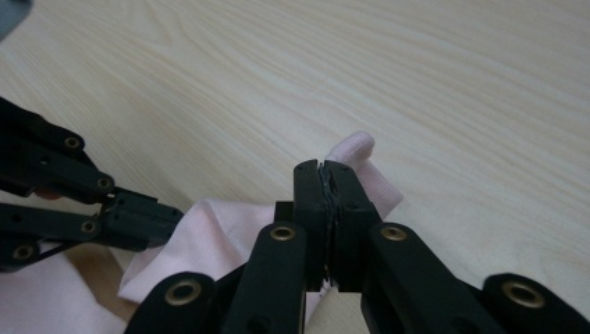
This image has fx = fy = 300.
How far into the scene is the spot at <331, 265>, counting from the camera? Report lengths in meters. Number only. 0.081
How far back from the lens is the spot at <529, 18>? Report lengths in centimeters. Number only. 22.0
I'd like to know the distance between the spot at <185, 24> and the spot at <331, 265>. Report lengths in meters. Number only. 0.253
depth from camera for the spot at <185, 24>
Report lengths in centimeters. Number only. 25.8
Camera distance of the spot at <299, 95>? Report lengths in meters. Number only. 0.211
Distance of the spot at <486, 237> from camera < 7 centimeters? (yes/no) No.
